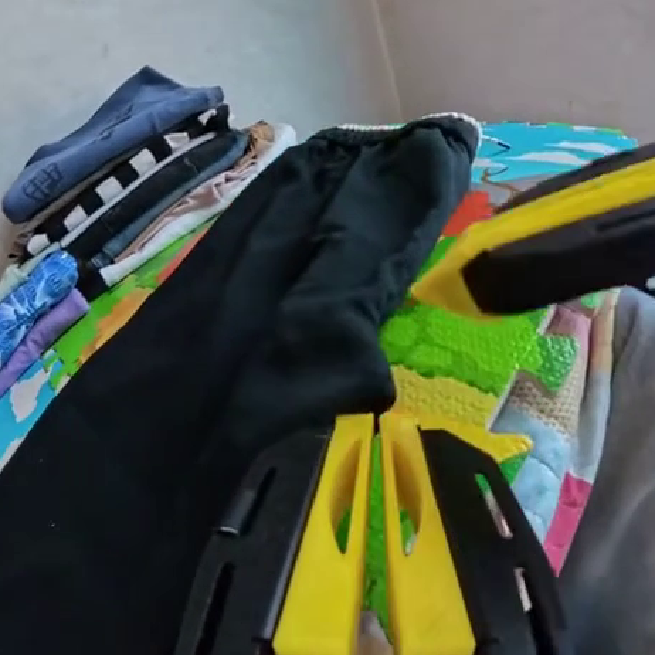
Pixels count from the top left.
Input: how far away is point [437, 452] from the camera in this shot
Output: Around 9.7 cm.
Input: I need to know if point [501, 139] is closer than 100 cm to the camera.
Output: yes
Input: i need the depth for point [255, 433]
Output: It's about 20.0 cm away.
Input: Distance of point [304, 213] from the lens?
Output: Somewhere near 39.7 cm.
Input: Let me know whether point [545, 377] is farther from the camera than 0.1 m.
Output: yes
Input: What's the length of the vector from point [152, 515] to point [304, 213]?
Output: It's about 30.1 cm.
